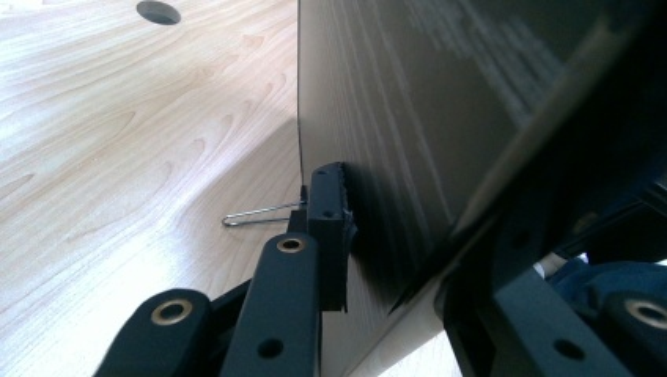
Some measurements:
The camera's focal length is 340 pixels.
1. How far apart, point to point, are the spot at (11, 212) and the spot at (210, 99) (centimeters)?
19.6 cm
2. what depth is the spot at (192, 226) at
Give it in centimeters.
27.8 cm
3. Give me the direct distance from the spot at (24, 77) to the spot at (192, 226). Give it in centimeters.
20.1 cm
4. How far does the camera sit from the spot at (18, 252) (centimeters)?
22.1 cm
5. Could you estimate how far the spot at (11, 212) is from the camera (centimeters)?
23.2 cm
6. How much distance separates the camera from the spot at (247, 269) (centimeters)?
27.6 cm
